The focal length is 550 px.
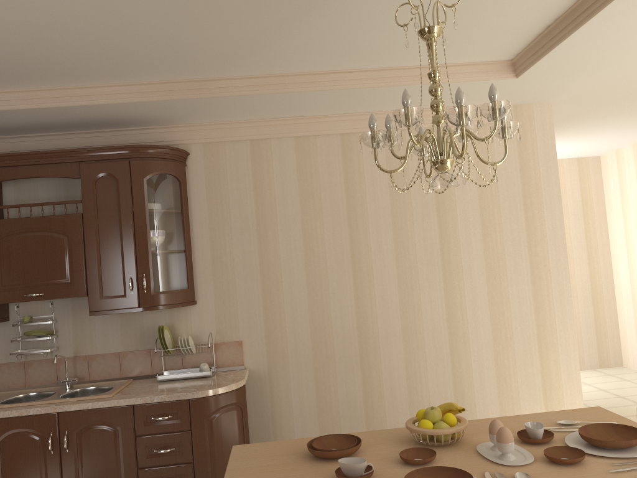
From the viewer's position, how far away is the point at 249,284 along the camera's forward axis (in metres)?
3.72

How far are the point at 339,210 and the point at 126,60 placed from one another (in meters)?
1.65

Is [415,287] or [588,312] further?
[588,312]

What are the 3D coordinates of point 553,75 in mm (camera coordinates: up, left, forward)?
(986, -1422, 3331)

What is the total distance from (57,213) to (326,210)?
179 centimetres

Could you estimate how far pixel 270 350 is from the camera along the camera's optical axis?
3.71 metres

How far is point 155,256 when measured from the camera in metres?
3.42

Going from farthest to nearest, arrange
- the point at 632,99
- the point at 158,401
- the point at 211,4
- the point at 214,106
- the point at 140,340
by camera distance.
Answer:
the point at 632,99
the point at 140,340
the point at 214,106
the point at 158,401
the point at 211,4

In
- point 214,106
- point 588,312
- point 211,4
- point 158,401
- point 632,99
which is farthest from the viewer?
point 588,312

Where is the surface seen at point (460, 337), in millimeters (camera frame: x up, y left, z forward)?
(-679, -979, 3800)

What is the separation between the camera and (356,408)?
12.2 feet

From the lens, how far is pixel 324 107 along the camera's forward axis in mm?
3603

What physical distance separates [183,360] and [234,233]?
904 millimetres

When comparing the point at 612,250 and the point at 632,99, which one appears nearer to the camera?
the point at 632,99

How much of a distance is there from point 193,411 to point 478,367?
6.37 feet

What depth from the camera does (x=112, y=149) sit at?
133 inches

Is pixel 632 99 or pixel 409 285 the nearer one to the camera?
pixel 409 285

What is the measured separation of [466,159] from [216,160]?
5.70ft

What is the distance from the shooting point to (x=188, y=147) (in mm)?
3744

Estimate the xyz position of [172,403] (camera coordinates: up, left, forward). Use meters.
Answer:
(-0.91, 0.81, 3.06)

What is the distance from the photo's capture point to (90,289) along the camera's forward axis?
3351 mm

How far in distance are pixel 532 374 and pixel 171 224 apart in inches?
104

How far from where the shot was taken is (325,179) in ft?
12.5
